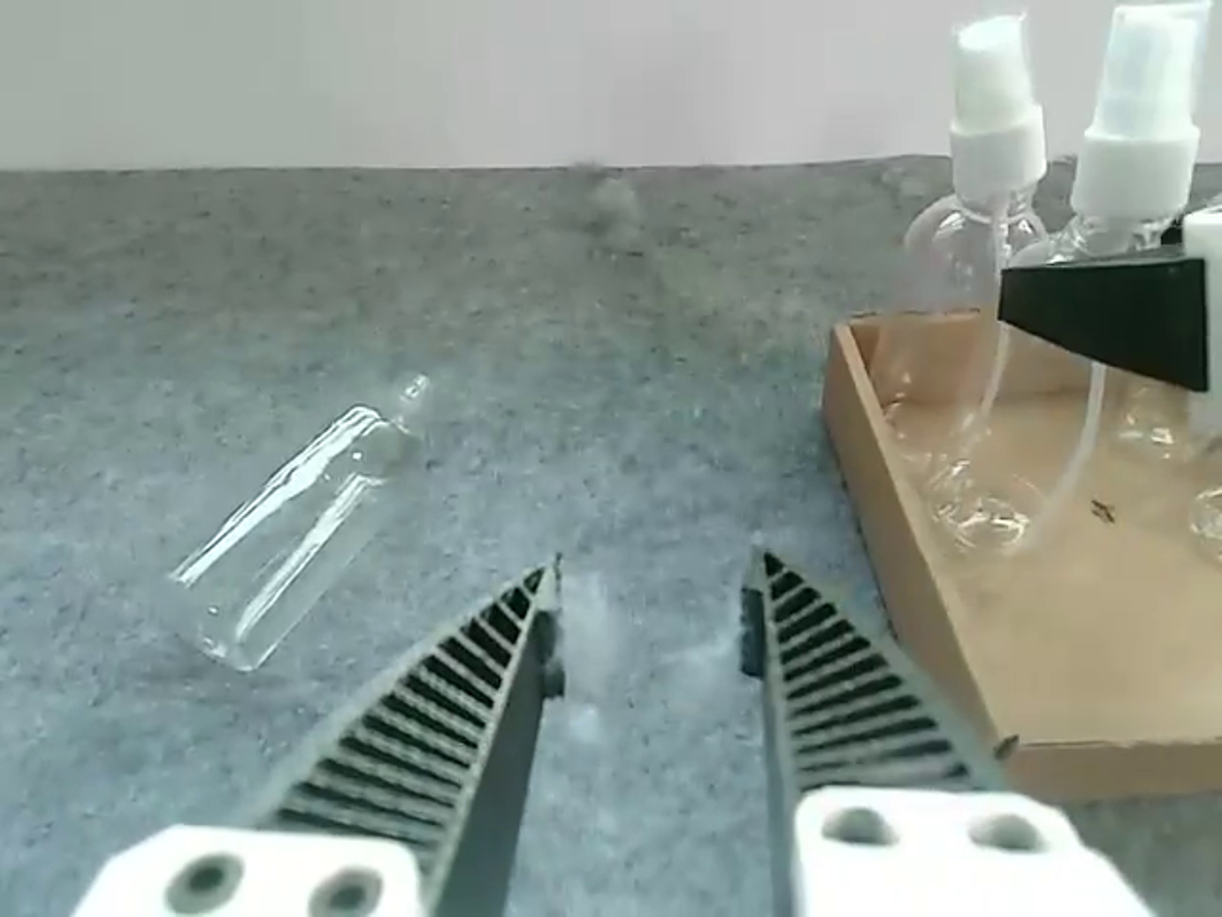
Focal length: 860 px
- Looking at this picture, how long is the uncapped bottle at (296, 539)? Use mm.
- Roughly 112mm at its longest.
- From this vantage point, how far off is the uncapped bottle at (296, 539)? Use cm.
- Approximately 28.9cm.
